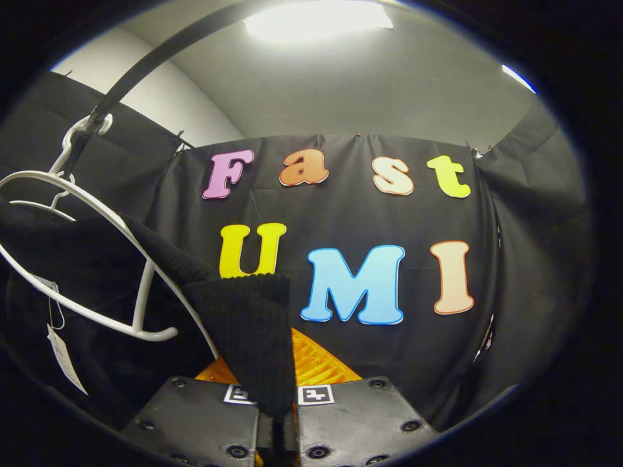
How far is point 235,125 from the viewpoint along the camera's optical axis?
2306 mm

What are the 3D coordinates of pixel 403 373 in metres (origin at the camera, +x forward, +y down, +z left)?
(0.464, 0.487, -0.317)

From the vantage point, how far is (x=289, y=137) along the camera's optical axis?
0.993m

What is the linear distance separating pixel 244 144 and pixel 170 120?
1.306 metres

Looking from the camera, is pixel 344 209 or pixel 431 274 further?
pixel 344 209

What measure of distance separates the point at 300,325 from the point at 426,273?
0.446m

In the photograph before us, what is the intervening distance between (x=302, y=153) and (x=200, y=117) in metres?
1.775

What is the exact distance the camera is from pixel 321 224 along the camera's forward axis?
75.0 centimetres

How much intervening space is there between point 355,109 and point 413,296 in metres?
2.276

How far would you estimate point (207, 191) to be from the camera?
3.026 feet

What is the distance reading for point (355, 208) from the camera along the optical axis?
747 millimetres

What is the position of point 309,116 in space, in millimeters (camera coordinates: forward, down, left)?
(2124, -1579, -30)

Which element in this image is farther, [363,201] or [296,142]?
[296,142]

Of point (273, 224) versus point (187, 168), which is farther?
point (187, 168)

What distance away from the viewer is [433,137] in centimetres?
208.4

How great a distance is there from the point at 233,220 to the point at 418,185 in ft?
2.559

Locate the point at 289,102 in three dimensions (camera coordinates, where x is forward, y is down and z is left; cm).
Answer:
(190.8, -167.2, 17.5)

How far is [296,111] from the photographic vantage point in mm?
2052

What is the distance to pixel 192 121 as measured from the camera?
5.494 ft

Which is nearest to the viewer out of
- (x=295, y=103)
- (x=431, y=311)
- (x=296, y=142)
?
(x=431, y=311)

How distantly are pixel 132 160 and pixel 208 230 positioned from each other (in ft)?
2.292

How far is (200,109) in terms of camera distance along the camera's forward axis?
5.553 feet

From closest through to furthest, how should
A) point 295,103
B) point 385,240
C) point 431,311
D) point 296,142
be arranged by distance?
1. point 431,311
2. point 385,240
3. point 296,142
4. point 295,103
